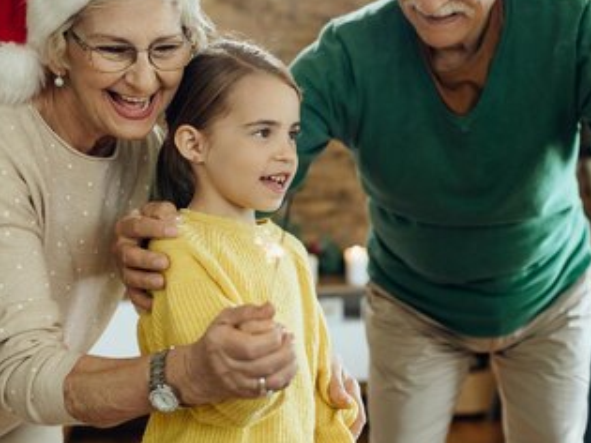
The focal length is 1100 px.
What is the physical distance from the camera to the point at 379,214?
208 cm

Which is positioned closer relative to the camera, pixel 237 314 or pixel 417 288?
pixel 237 314

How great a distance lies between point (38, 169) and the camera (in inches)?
58.0

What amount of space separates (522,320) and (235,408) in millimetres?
811

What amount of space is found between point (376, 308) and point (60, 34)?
0.88 meters

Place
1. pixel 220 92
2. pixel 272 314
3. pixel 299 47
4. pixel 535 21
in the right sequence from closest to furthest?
pixel 272 314 → pixel 220 92 → pixel 535 21 → pixel 299 47

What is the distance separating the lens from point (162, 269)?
4.55 ft

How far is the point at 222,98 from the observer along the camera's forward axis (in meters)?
1.44

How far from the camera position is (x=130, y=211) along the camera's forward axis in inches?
63.5

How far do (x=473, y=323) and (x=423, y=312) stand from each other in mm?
100

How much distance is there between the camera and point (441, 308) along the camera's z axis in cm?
201

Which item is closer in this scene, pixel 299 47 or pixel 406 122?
pixel 406 122

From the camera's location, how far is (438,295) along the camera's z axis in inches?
78.8

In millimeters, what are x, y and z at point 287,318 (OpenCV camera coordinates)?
(-10, 126, 1440)

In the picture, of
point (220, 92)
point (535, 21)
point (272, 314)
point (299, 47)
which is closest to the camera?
point (272, 314)

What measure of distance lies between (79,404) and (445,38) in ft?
2.88

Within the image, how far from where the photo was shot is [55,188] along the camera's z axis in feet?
4.93

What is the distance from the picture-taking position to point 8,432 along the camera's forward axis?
167cm

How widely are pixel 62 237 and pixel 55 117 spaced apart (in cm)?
16

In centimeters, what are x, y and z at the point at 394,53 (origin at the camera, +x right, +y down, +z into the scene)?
(17, -29, 192)

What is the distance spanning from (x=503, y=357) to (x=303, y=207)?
282cm

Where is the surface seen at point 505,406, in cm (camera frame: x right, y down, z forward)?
(40, 35, 207)
